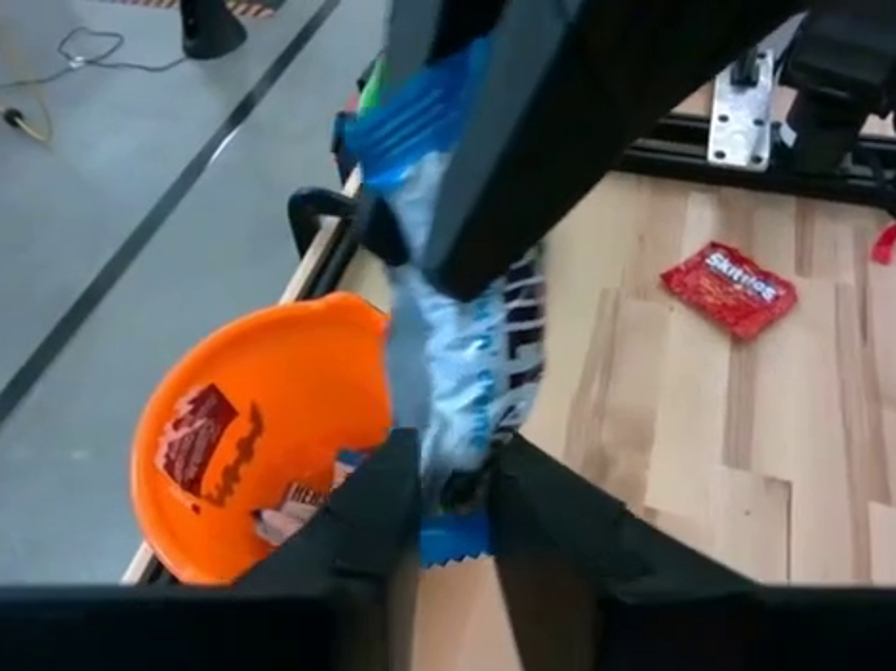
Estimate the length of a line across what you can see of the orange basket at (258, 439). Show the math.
Actual size ≈ 16.2 cm
Edge pixels: (143, 534), (377, 309)
Apparent size = √((377 − 143)² + (534 − 309)²) = 325 px
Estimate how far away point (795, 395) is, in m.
0.437
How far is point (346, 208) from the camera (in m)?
0.557
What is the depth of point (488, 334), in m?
0.095
